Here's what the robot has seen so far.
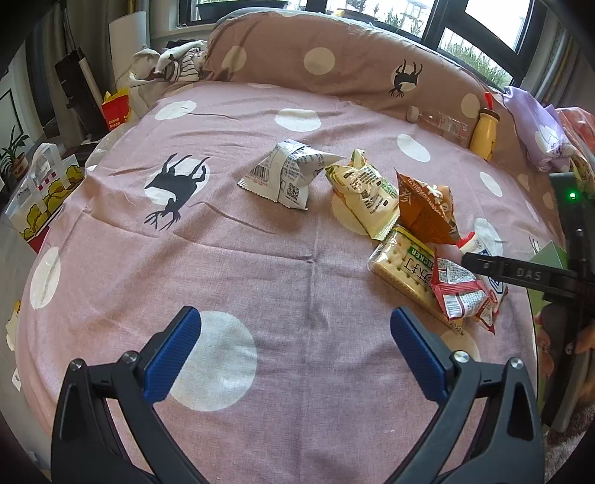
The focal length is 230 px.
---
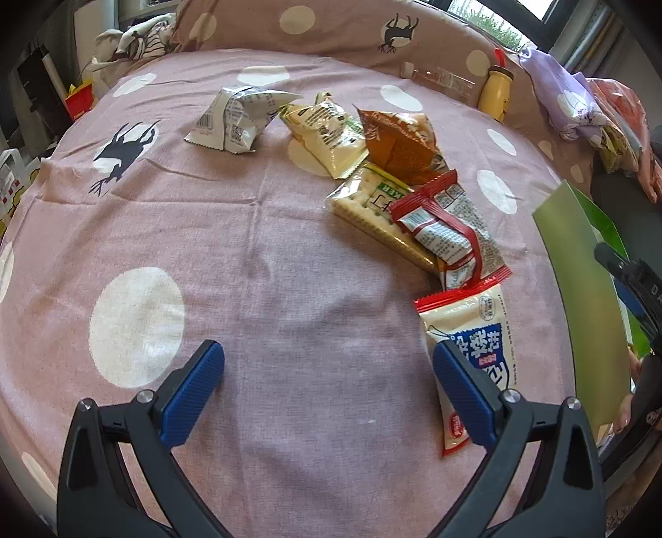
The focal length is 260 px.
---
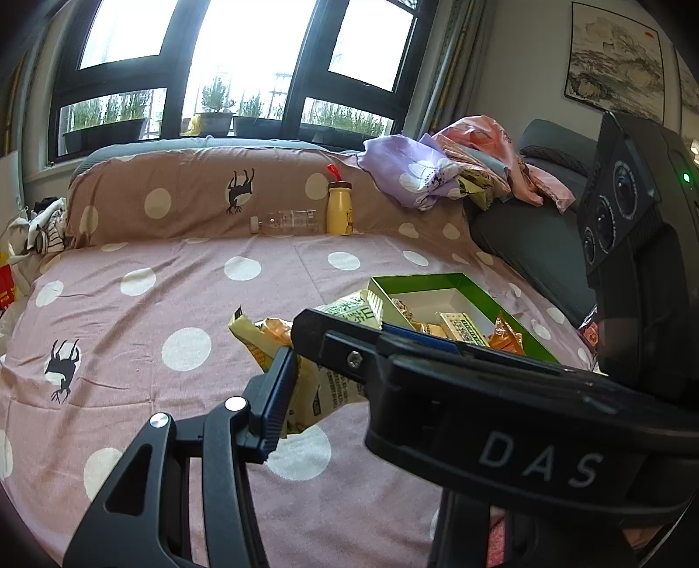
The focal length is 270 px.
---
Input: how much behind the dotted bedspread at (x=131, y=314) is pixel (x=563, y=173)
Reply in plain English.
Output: The difference in camera distance, pixel (x=563, y=173) minus the dotted bedspread at (x=131, y=314), is 47.3 cm.
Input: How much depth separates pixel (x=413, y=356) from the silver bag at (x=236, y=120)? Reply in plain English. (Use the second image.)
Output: Compared with pixel (x=413, y=356), the silver bag at (x=236, y=120) is farther from the lens by 2.0 cm.
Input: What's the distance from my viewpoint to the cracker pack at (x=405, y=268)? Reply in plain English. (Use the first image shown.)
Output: Looking through the camera, the cracker pack at (x=405, y=268) is about 17.3 cm away.
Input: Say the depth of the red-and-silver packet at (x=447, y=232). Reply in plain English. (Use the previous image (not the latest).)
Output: The depth at the red-and-silver packet at (x=447, y=232) is 13.9 cm.
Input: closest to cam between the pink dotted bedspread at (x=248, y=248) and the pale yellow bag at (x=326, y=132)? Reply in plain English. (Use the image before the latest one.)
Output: Between the pink dotted bedspread at (x=248, y=248) and the pale yellow bag at (x=326, y=132), the one closer to the camera is the pink dotted bedspread.
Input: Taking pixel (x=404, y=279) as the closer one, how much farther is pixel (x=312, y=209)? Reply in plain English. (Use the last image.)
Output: Relative to pixel (x=404, y=279), pixel (x=312, y=209) is further back by 24.0 cm.
